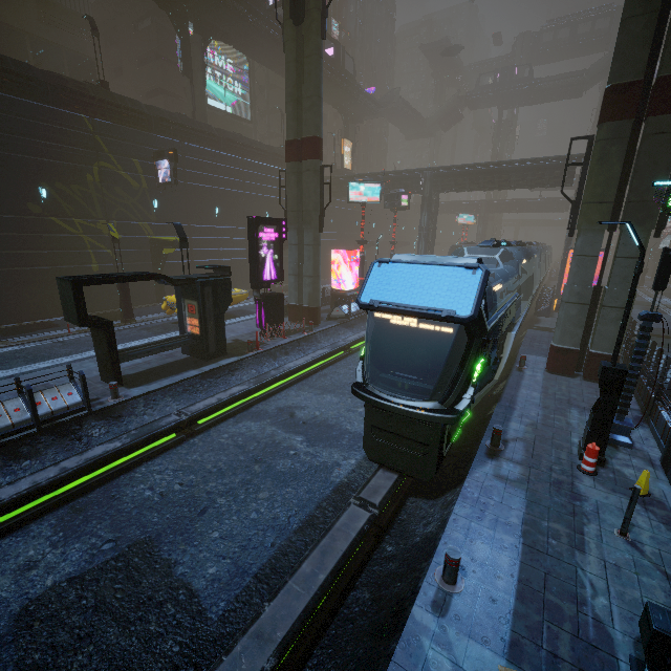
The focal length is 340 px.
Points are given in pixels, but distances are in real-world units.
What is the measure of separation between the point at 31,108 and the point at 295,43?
1479 cm

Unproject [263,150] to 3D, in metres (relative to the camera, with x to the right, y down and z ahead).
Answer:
(-7.05, -18.17, 32.94)

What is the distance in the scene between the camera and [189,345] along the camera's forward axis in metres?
14.7

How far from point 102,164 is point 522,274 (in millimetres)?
26201

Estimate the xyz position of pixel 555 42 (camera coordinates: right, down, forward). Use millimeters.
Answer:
(42718, -56992, 65250)

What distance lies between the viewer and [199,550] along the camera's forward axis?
6.91 meters

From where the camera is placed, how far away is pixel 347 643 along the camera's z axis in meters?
5.22

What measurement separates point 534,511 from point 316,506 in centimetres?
471

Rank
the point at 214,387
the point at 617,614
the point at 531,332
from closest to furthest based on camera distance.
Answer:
the point at 617,614 → the point at 214,387 → the point at 531,332

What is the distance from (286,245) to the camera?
33.1m

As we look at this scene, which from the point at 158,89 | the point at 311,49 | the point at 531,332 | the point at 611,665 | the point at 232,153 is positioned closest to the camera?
the point at 611,665

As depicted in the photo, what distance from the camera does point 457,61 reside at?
69.8 metres

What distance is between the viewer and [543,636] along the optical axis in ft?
15.0

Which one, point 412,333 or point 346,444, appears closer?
point 412,333

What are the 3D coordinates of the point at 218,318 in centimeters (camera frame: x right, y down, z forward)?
(-500, -74, 1435)

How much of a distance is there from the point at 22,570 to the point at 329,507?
609 cm

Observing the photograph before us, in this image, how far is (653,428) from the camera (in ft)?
31.4

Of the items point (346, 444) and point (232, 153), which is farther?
point (232, 153)

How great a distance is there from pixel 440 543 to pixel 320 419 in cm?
654

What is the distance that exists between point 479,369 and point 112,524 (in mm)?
8829

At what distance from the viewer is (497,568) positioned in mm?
5527

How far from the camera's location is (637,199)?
11.3 metres
